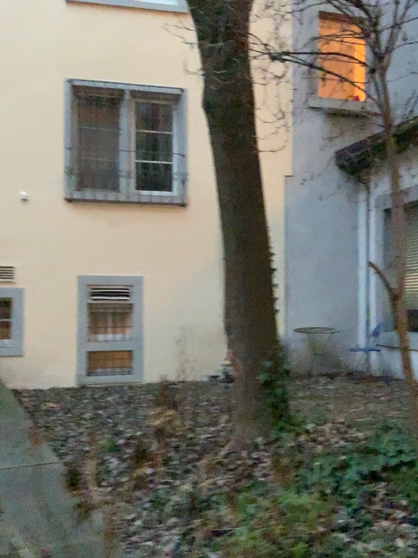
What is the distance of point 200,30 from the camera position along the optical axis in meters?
3.07

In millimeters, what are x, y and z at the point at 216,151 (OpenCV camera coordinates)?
(51, -857, 3734)

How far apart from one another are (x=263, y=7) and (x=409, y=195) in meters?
1.51

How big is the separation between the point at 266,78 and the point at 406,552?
277 cm

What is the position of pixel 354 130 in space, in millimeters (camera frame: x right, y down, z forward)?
(1006, -1025, 3821)

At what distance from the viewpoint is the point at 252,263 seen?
147 inches

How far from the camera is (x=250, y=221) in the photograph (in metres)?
3.71

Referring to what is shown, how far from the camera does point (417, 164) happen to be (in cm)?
363

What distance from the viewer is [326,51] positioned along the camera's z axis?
2509 millimetres

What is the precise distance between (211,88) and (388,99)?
3.71 ft

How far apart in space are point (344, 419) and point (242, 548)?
1536 millimetres

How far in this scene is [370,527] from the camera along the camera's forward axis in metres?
2.52

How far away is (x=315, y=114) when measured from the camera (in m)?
3.66

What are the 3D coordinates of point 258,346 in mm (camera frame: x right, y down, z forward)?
(327, 450, 3666)

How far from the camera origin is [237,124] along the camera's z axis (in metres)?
3.62

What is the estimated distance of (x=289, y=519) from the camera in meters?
2.53
